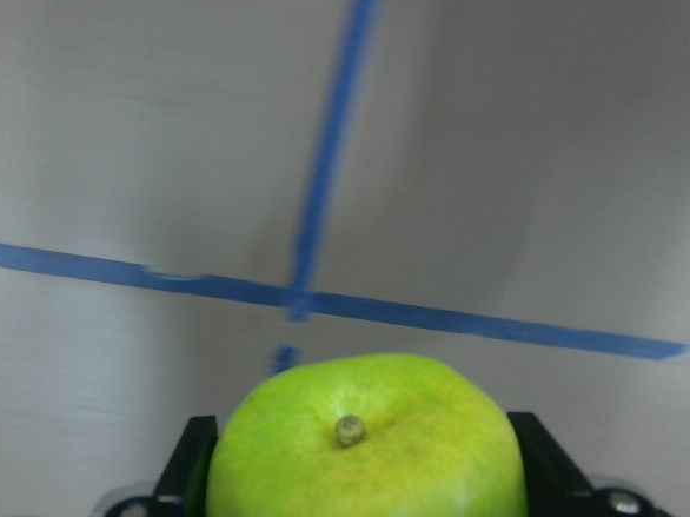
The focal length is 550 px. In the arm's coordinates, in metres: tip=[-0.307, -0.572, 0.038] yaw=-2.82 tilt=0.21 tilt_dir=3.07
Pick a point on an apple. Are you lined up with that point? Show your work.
Apple: pixel (366, 451)
Spot straight below the gripper: (322, 361)
Error right in the picture ≈ -0.007 m, ignoring height (the point only appears right of the landing spot because of the viewpoint)
Error up in the picture ≈ 0.015 m, ignoring height (the point only appears below the landing spot because of the viewpoint)
Picture right, in the arm's axes = (cos(yaw), sin(yaw)) = (cos(-2.82), sin(-2.82)) = (-0.949, -0.316)
Picture up, in the arm's axes = (-sin(yaw), cos(yaw)) = (0.316, -0.949)
Move = error right × picture right + error up × picture up = -0.007 × (-0.949, -0.316) + 0.015 × (0.316, -0.949) = (0.011, -0.012) m
New position = tip + move = (-0.307, -0.572) + (0.011, -0.012) = (-0.296, -0.584) m
Distance to move = √(0.011² + (-0.012)²) = 0.016 m
Lined up (within 0.02 m)? 0.016 < 0.02, so yes
